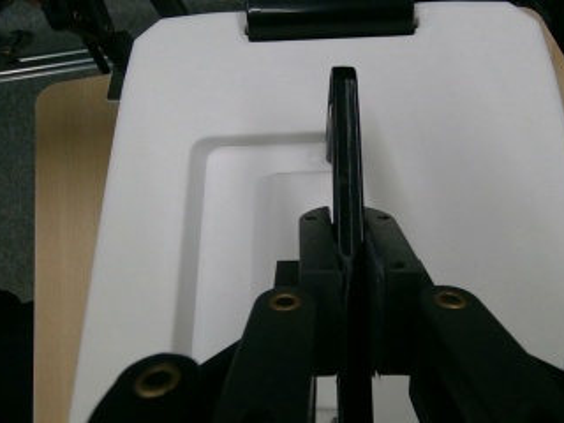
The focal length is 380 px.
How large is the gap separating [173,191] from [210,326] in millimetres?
51

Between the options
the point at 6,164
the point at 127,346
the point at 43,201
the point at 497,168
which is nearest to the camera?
the point at 127,346

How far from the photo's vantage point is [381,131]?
0.499 ft

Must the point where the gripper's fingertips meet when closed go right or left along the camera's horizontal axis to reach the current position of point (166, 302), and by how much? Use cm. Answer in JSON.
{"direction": "left", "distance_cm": 5.4}

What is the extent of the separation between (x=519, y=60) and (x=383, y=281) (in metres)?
0.148

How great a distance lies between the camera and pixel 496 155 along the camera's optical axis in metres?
0.144

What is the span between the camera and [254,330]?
0.062 metres

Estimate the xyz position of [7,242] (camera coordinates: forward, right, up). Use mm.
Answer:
(1051, -712, -81)

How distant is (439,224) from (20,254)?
1.166 metres

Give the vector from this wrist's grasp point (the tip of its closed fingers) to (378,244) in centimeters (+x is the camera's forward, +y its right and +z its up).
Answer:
(-3.0, 0.3, -0.1)

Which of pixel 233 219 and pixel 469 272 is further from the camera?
pixel 233 219

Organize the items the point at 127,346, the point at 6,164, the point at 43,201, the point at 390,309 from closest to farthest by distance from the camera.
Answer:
the point at 390,309
the point at 127,346
the point at 43,201
the point at 6,164

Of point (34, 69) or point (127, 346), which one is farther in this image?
point (34, 69)

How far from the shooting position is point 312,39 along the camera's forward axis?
169 millimetres

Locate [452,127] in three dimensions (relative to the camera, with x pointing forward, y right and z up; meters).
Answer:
(0.152, 0.070, 0.034)

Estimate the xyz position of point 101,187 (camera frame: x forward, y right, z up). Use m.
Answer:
(0.395, -0.179, 0.024)

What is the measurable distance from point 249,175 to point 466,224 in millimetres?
84

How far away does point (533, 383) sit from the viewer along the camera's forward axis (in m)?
0.048

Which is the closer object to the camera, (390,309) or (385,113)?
(390,309)

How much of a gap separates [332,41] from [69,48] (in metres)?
1.365

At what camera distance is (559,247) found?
0.122 meters

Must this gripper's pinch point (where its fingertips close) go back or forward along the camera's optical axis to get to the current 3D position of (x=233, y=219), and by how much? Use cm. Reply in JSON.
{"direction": "forward", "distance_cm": 3.7}

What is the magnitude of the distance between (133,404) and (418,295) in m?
0.049

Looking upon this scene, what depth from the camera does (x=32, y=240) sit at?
3.422 ft

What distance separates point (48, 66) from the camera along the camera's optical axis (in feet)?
3.999

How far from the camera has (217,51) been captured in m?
0.171

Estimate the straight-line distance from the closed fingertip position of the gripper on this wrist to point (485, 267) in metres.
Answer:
0.054
